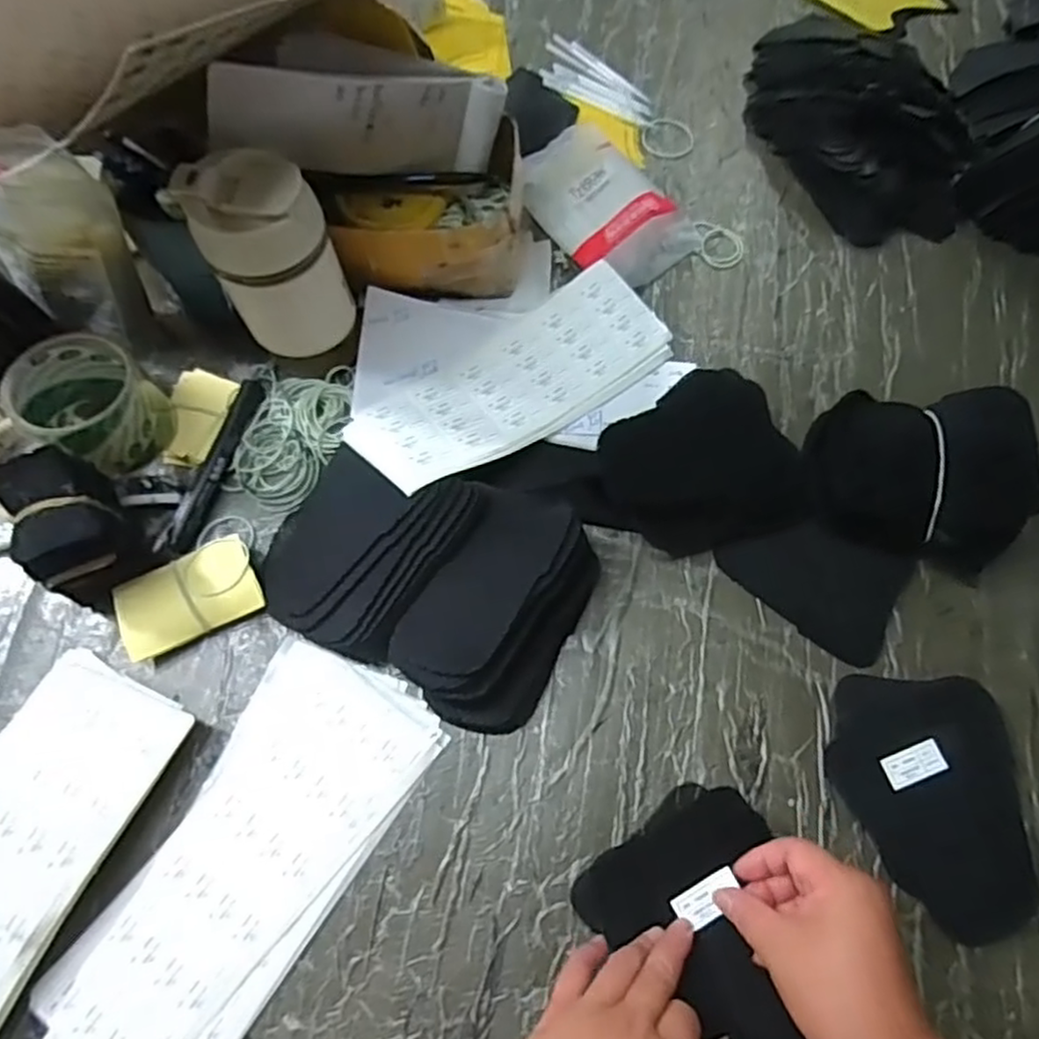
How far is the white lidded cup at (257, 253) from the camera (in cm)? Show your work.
Edge pixels: (209, 153), (339, 345)
True size: about 17.0 cm
Size in pixels = sqrt((339 - 209)^2 + (345 - 153)^2) = 232 px
Focal length: about 690 px
Distance from the camera = focal length * true size / size in pixels = 690 * 17.0 / 232 = 50.6 cm
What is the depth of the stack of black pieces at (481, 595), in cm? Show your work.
Edge pixels: (547, 501), (441, 719)
True size: about 17.1 cm
Size in pixels = sqrt((547 - 441)^2 + (719 - 501)^2) = 242 px
Distance from the camera = focal length * true size / size in pixels = 690 * 17.1 / 242 = 48.8 cm
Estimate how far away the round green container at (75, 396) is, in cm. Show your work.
Edge pixels: (33, 346), (139, 469)
True size: about 12.0 cm
Size in pixels = sqrt((139 - 33)^2 + (469 - 346)^2) = 162 px
Distance from the camera = focal length * true size / size in pixels = 690 * 12.0 / 162 = 51.1 cm
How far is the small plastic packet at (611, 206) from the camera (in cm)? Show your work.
Edge pixels: (540, 150), (664, 274)
True size: about 16.1 cm
Size in pixels = sqrt((664 - 540)^2 + (274 - 150)^2) = 175 px
Distance from the camera = focal length * true size / size in pixels = 690 * 16.1 / 175 = 63.5 cm
